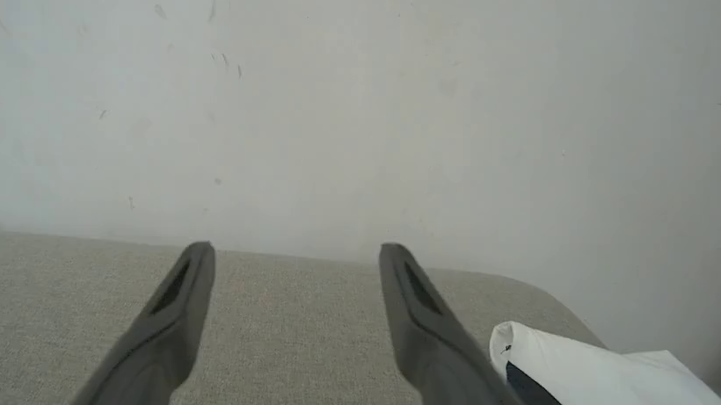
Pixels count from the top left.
Q1. How long would a straight line from the spot at pixel <247, 25> to the spot at pixel <125, 400> be (cm)? Reply in plain English.
A1. About 50.8 centimeters, straight-line.

Q2. how far between the spot at pixel <95, 256> and the spot at pixel <261, 30>
[cm] Reply in plain English.
A2. The distance is about 31.6 centimeters.

Q3. Estimate the distance between the camera and the spot at pixel <302, 192>. [cm] Reply in plain English.
A3. Maybe 60.1 centimeters.

Q4. depth check: the spot at pixel <261, 30> beyond the spot at pixel <95, 256>? Yes or no?
A4. yes

Q5. how much behind the spot at pixel <6, 291> is the spot at pixel <247, 25>
[cm] Reply in plain English.
A5. The gap is 16.5 centimeters.

Q6. Estimate depth: the spot at pixel <343, 233>. [cm] Reply in plain English.
A6. 63.3 centimeters.

